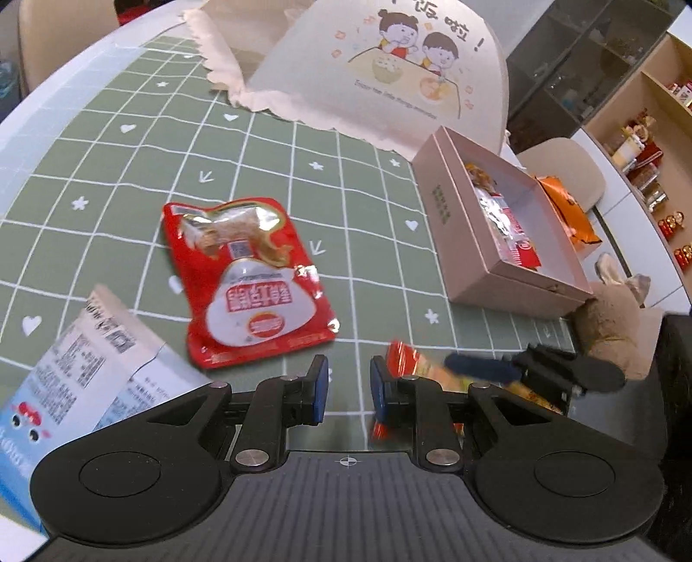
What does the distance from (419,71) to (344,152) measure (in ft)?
0.546

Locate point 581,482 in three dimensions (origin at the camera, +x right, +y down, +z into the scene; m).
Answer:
(0.047, 0.039, 0.042)

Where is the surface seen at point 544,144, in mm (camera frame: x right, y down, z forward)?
(859, -615, 1117)

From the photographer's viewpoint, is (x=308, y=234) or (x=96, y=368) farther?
(x=308, y=234)

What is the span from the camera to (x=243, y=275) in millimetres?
186

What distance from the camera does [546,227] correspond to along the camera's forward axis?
388 mm

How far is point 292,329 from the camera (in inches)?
7.76

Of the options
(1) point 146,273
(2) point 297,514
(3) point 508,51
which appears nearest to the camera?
(2) point 297,514

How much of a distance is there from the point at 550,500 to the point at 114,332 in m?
0.187

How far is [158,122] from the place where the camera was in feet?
0.801

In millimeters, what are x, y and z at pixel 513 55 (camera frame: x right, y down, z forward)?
(1035, -1429, 1422)

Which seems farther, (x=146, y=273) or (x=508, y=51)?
(x=508, y=51)

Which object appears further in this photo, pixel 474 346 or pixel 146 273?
pixel 474 346

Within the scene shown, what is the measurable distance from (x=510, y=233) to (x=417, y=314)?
0.626ft

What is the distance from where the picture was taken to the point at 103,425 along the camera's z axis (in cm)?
11.2

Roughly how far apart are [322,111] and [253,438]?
1.208 feet

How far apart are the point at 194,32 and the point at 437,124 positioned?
0.433m

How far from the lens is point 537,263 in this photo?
34.4 cm

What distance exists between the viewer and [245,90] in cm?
31.2

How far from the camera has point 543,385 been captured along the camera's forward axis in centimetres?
17.9

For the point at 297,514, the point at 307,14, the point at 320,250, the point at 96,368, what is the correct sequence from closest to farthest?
the point at 297,514, the point at 96,368, the point at 320,250, the point at 307,14

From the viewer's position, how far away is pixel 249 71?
0.336m

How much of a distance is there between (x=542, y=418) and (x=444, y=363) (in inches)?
6.73
